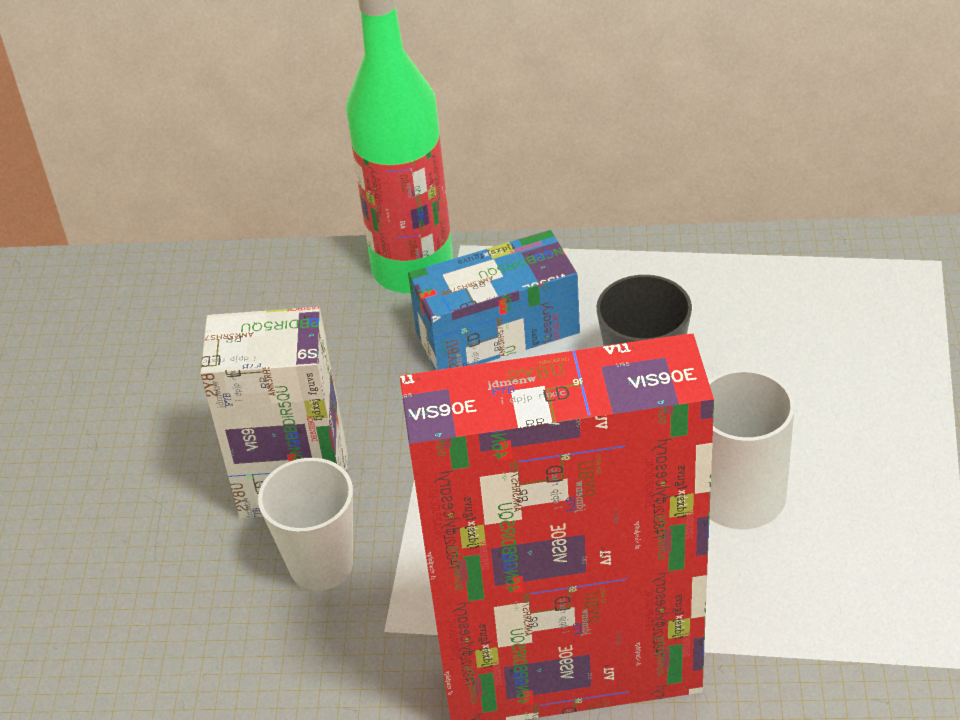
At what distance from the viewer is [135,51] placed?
1.818 meters

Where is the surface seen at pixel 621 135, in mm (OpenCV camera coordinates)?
(153, -243, 1880)

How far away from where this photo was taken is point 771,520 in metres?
1.358

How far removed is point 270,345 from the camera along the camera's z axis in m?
1.291

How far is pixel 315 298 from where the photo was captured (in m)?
1.573

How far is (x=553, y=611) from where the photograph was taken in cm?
116.0

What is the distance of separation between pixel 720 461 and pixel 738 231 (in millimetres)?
352

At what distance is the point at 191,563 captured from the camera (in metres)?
1.371

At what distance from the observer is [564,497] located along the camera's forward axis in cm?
107.6

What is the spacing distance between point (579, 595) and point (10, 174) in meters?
1.814

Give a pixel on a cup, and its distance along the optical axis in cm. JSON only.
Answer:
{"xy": [309, 505], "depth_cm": 134.9}

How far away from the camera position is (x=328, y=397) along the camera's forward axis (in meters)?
1.330

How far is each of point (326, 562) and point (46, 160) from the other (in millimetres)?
808

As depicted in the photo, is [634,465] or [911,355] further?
[911,355]

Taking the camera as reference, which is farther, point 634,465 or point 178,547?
point 178,547

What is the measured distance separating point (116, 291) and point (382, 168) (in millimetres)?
302

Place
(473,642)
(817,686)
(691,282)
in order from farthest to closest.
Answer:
(691,282) > (817,686) > (473,642)

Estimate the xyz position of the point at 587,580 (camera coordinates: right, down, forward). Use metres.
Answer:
(0.071, 0.145, 1.140)
